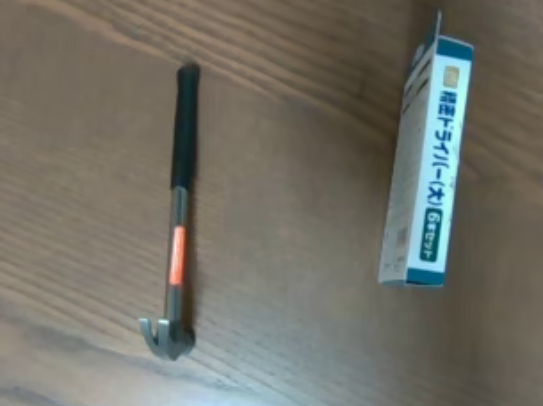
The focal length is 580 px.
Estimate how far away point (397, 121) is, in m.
0.386
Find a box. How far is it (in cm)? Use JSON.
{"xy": [431, 114], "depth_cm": 30.7}
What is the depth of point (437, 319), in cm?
37.5
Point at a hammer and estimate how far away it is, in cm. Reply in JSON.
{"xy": [171, 341], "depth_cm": 31.9}
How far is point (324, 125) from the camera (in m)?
0.384
